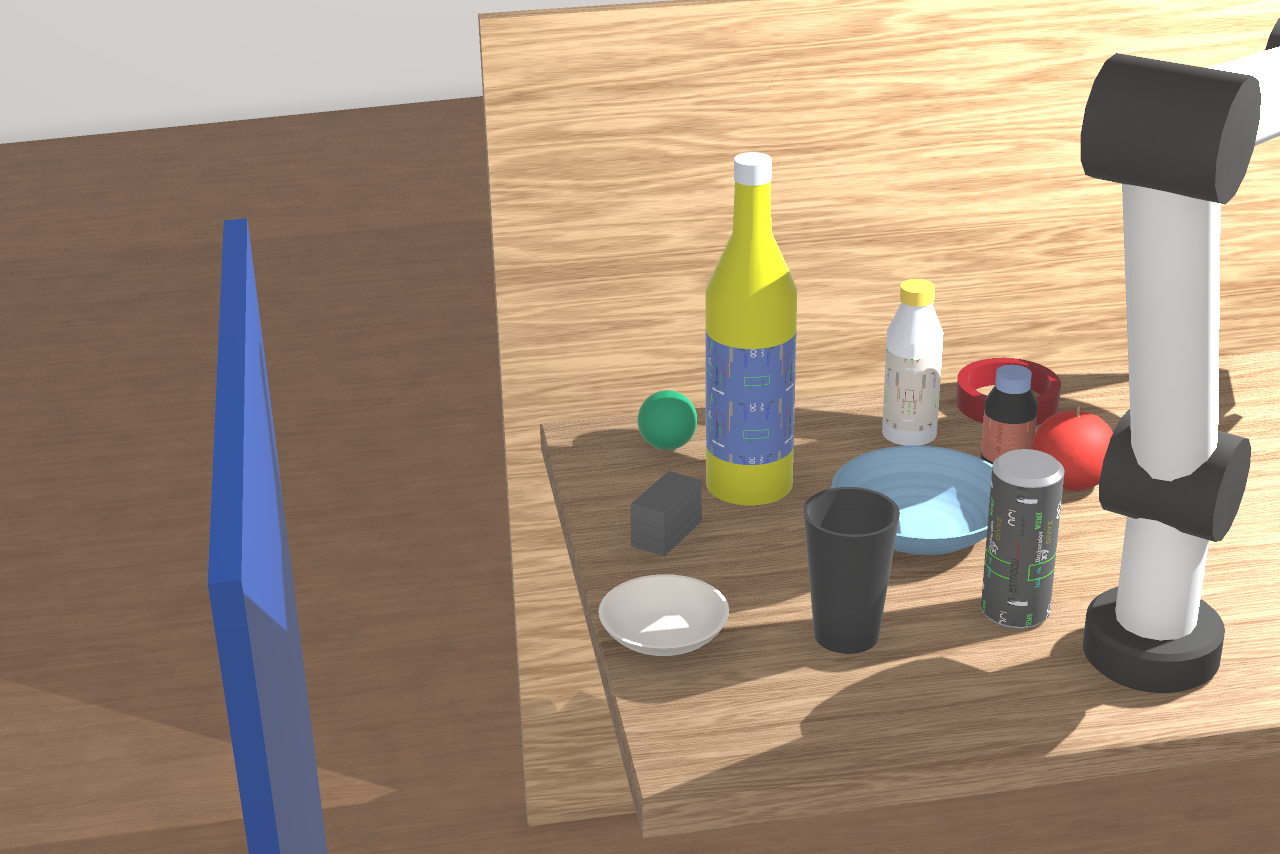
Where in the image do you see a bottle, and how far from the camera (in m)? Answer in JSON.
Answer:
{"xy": [1009, 413], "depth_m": 1.643}

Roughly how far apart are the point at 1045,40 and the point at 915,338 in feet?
1.589

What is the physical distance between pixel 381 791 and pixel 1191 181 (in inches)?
62.52

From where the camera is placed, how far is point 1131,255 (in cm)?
120.6

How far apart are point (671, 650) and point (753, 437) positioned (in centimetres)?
25.5

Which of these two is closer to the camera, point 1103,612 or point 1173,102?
point 1173,102

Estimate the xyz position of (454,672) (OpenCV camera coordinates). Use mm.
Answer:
(-257, 340, 2655)

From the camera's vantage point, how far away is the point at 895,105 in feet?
6.552

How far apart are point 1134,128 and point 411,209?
3122 millimetres

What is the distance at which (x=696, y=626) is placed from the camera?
4.857 feet

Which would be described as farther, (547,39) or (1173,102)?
(547,39)

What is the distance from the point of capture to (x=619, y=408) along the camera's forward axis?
2.112m

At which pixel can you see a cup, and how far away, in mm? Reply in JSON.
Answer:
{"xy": [849, 564], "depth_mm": 1404}

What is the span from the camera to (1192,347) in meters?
1.240

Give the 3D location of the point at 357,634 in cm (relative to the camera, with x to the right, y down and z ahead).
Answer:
(-40.4, 29.7, 274.0)

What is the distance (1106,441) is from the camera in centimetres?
162.2

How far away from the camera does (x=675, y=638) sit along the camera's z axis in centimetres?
146.7

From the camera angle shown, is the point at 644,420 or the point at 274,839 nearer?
the point at 274,839

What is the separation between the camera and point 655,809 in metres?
1.305
